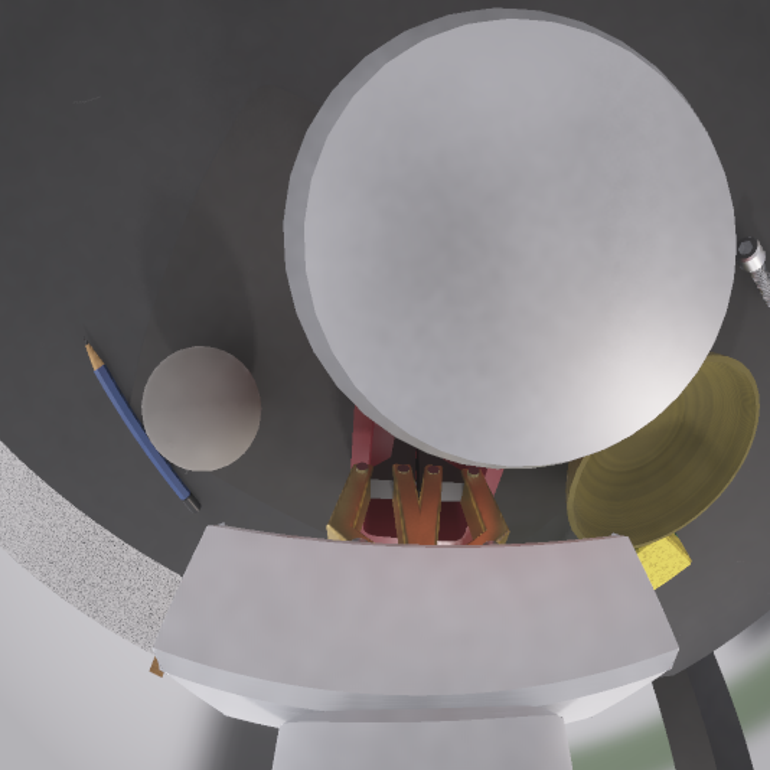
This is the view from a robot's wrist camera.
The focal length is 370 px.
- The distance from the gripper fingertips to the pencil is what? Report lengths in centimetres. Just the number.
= 17
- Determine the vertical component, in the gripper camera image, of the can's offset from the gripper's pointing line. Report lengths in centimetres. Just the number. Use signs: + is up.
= 9
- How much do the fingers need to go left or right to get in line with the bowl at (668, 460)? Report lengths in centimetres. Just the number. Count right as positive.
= 16
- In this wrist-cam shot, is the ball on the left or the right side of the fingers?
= left
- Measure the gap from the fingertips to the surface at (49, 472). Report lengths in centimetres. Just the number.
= 34
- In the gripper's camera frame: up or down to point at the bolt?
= up
